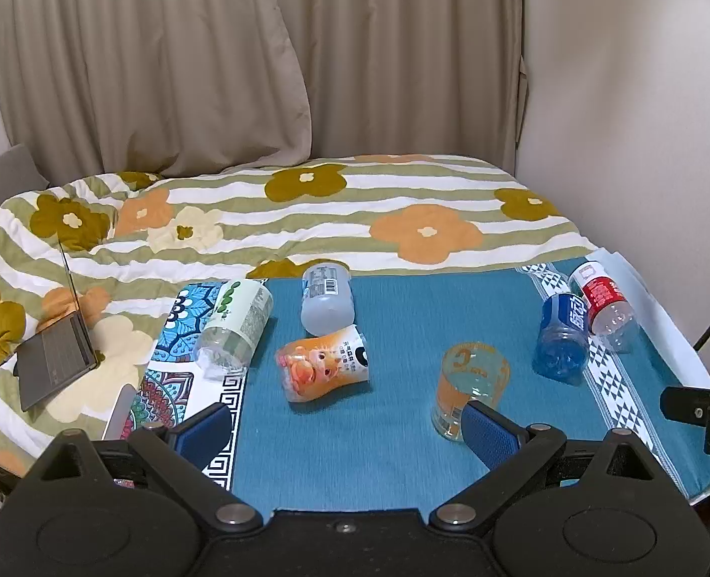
> What's the distance between the open laptop @ (58, 355) and the orange cartoon cup @ (324, 370)?
~70.8 centimetres
> Give me the range from the camera to the open laptop @ (58, 355).
~63.9 centimetres
> For this image, is the camera closer to the flower-patterned quilt @ (304, 214) or not, when compared with the teal tablecloth @ (394, 455)? (yes/no)
No
> Depth of the patterned cloth @ (179, 375) from the viewer?
~39.3 centimetres
> Is the orange cartoon cup @ (324, 370) further away from the camera than the surface at (400, 152)? (yes/no)
No
